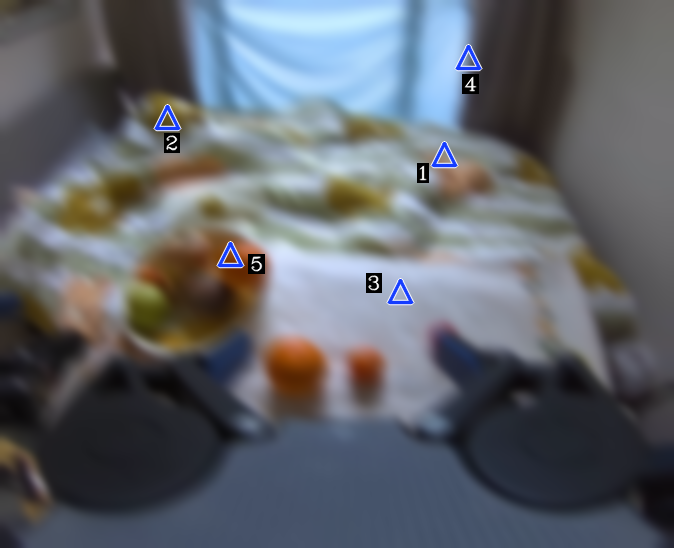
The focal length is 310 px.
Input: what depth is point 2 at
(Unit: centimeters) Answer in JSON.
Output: {"result_cm": 89.3}
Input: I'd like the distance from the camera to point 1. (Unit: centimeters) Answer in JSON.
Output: {"result_cm": 92.8}
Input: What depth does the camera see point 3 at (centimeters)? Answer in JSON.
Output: {"result_cm": 37.6}
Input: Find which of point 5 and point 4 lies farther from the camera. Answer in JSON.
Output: {"result": "point 4"}
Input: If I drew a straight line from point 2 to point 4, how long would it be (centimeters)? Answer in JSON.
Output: {"result_cm": 121.0}
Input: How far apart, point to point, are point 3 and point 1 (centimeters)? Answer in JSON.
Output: {"result_cm": 71.5}
